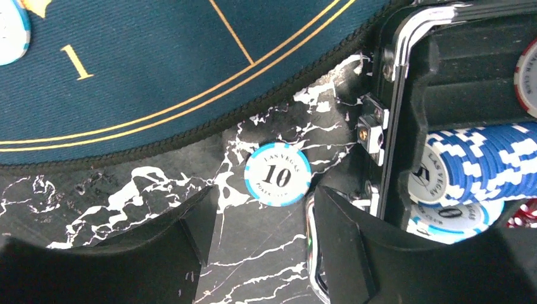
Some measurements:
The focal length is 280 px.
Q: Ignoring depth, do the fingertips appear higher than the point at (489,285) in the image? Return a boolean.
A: True.
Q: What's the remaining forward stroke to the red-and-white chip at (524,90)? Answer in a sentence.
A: That'd be 2.5 cm.
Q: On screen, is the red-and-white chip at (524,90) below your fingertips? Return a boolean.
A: False.
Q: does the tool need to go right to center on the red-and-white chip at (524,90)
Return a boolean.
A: true
